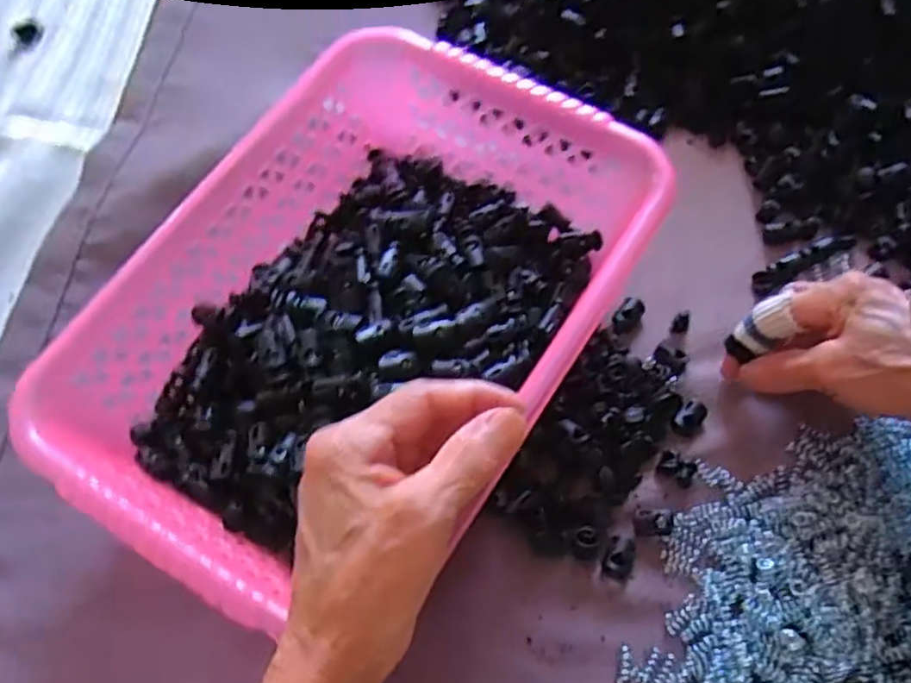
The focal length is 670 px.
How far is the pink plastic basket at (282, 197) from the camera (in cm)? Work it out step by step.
Edges: (568, 96), (141, 557)
True size: about 33.5 cm
Size in pixels = sqrt((568 - 141)^2 + (557 - 96)^2) = 628 px
Depth = focal length * true size / size in pixels = 670 * 33.5 / 628 = 35.7 cm
